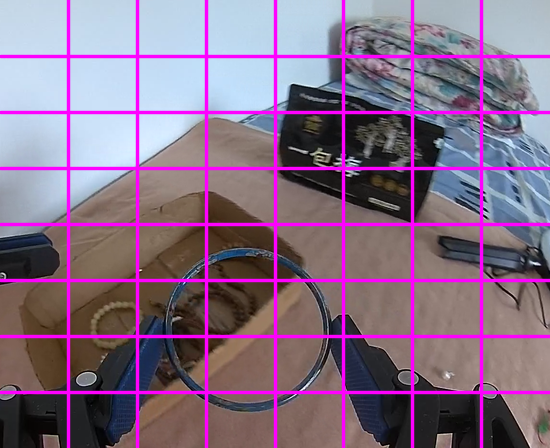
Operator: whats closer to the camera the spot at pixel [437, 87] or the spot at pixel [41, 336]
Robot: The spot at pixel [41, 336].
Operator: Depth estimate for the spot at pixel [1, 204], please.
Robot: Approximately 301 millimeters.
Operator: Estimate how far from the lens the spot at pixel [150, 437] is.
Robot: Approximately 190 millimeters.
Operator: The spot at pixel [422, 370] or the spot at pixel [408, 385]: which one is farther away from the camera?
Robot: The spot at pixel [422, 370].
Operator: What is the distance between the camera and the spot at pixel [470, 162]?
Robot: Approximately 631 millimeters.
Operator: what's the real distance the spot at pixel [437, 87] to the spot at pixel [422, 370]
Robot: Approximately 942 millimeters.
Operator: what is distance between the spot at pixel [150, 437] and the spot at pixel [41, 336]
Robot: Approximately 151 millimeters.
